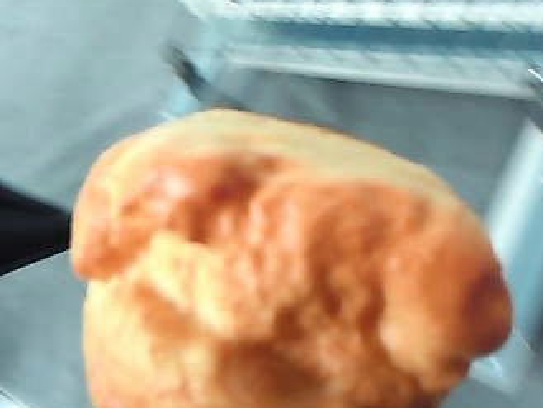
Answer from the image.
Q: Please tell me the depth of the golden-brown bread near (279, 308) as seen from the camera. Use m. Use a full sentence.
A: The golden-brown bread near (279, 308) is at a depth of 0.076 meters.
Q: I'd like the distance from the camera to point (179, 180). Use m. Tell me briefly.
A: The camera is separated from point (179, 180) by 0.080 meters.
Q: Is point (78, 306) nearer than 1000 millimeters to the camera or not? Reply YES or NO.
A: YES
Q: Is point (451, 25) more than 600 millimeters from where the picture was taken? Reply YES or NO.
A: NO
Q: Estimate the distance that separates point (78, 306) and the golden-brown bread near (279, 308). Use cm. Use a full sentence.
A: In the real scene, point (78, 306) and the golden-brown bread near (279, 308) are separated by 47.7 centimeters, point to point.
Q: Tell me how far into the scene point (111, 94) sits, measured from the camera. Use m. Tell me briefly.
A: The distance between the lens and point (111, 94) is 0.625 meters.
